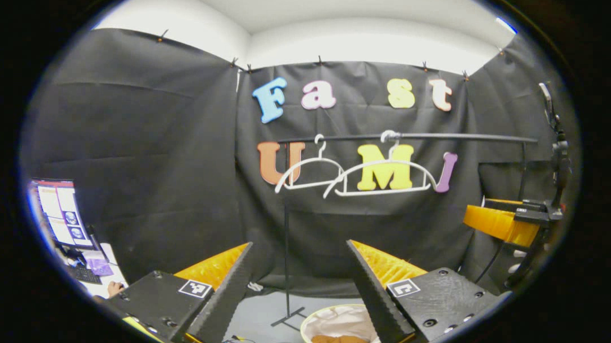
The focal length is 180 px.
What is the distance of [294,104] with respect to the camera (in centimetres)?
103.3

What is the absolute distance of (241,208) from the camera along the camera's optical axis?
1.12m

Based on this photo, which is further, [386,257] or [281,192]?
[281,192]

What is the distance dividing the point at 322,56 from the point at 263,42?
3.586 feet

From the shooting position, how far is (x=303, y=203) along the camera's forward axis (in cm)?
103.5

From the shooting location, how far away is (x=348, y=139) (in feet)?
1.67

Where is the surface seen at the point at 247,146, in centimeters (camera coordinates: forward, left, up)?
(108.6, 35.7, 17.3)

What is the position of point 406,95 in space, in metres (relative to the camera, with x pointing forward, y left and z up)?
(0.867, -0.589, 0.500)

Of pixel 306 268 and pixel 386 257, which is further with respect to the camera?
pixel 306 268

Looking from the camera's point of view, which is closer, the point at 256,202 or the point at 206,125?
the point at 206,125

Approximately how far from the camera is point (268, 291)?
1.11 metres

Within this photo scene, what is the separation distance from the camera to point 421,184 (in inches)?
35.23

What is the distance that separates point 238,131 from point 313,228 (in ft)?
2.69

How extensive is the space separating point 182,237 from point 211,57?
123.5 cm

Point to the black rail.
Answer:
(449, 137)

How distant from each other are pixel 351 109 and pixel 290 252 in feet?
3.51

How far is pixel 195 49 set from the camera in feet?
2.39

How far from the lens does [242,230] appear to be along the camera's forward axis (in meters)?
1.12
